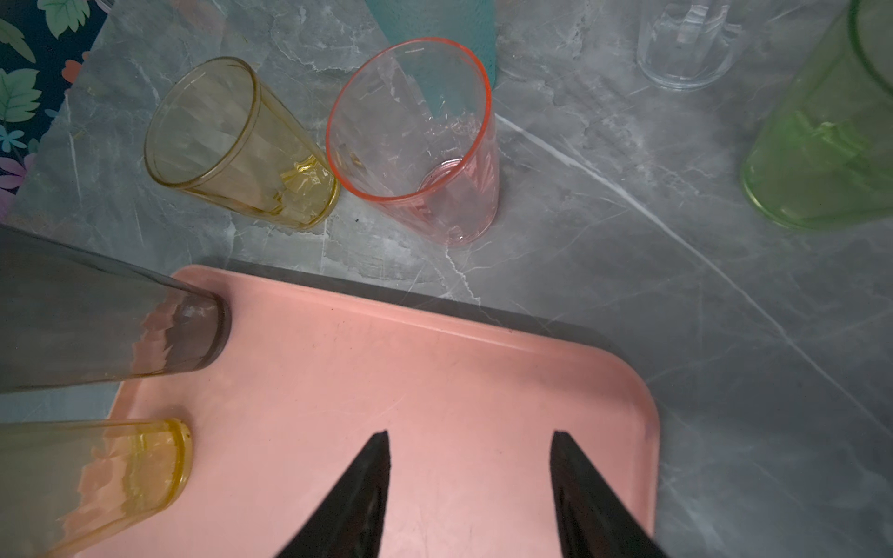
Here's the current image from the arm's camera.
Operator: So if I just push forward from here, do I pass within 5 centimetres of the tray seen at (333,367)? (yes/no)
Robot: no
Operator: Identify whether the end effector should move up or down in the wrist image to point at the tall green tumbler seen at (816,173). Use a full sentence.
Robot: For the jaws to point directly at the tall green tumbler seen at (816,173), the camera frame direction is up.
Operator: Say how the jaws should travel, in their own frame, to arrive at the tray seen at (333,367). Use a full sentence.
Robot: In the end effector's own frame, reaching the tray seen at (333,367) takes a move of 9.1 centimetres to the left, 7.0 centimetres down and 10.8 centimetres forward.
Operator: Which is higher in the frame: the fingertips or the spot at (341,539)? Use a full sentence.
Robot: In the frame, the fingertips appear higher than the spot at (341,539).
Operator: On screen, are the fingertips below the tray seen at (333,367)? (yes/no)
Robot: Yes.
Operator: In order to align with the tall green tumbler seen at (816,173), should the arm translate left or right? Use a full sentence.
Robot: From the hand's current position, the tall green tumbler seen at (816,173) is to the right.
